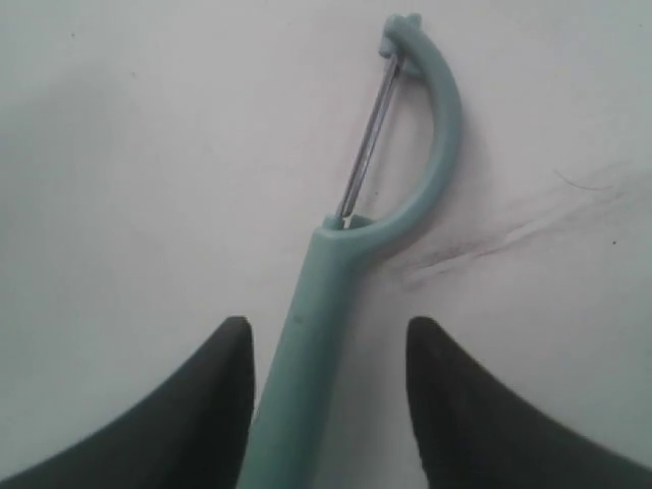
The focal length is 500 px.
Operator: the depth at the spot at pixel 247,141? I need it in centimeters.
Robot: 16.1cm.
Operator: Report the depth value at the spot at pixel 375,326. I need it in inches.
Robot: 6.3in.
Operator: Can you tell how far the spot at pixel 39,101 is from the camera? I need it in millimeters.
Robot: 166mm.
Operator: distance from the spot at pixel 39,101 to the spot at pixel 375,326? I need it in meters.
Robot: 0.132m.
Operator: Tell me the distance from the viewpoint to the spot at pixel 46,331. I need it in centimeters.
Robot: 17.3cm.
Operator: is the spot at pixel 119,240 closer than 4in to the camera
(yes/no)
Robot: No.
